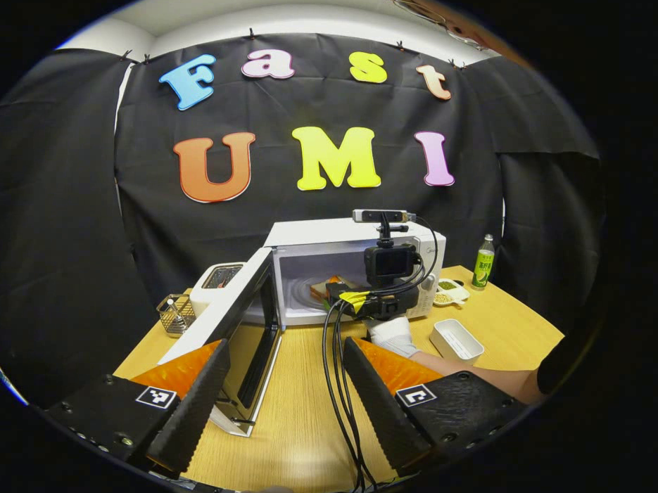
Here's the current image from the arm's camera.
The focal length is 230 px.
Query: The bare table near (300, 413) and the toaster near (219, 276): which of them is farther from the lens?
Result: toaster
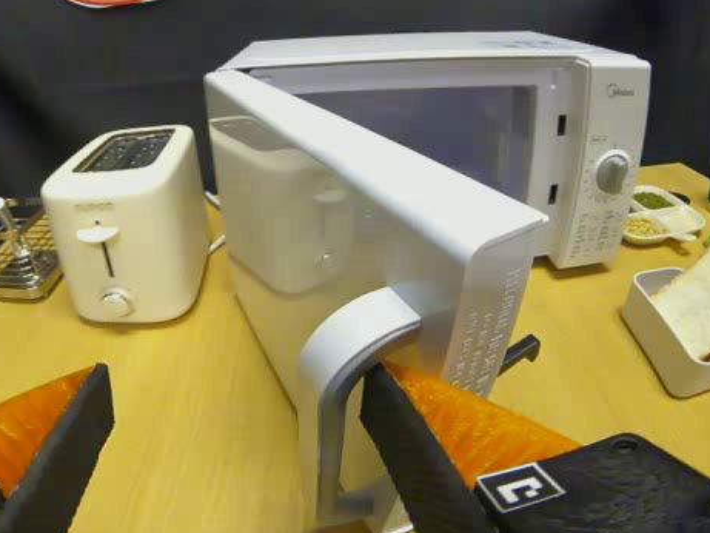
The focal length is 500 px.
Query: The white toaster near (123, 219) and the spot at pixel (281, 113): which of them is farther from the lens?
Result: white toaster near (123, 219)
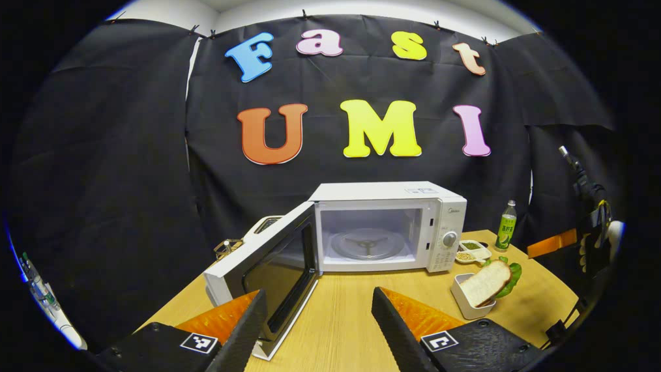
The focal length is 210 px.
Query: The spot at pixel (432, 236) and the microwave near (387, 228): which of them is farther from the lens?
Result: microwave near (387, 228)
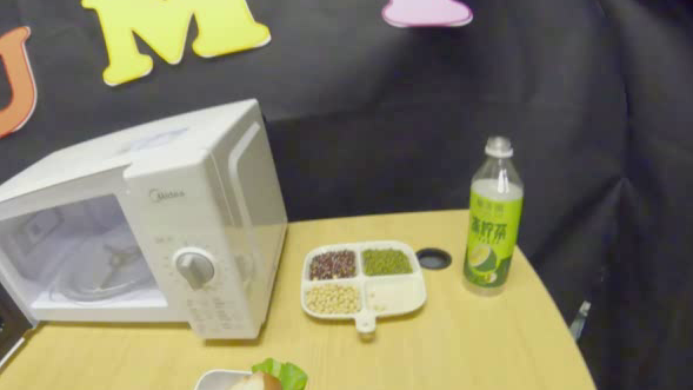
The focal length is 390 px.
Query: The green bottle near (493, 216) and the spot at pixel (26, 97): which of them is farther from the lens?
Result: spot at pixel (26, 97)
